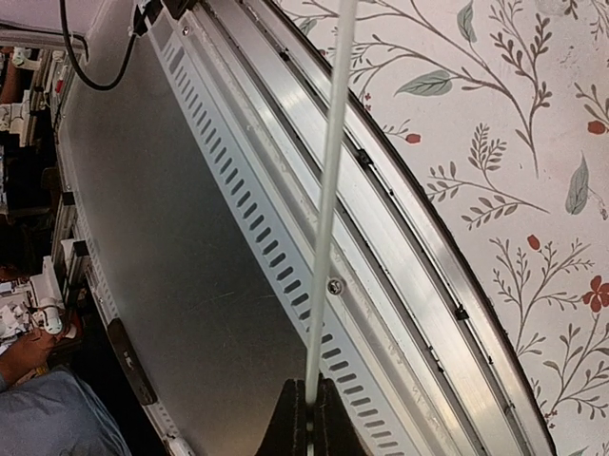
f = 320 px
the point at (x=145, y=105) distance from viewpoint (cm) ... 32
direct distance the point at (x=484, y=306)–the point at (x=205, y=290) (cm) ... 24
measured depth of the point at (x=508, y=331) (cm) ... 15
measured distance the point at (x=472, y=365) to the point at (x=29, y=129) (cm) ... 129
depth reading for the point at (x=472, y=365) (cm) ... 16
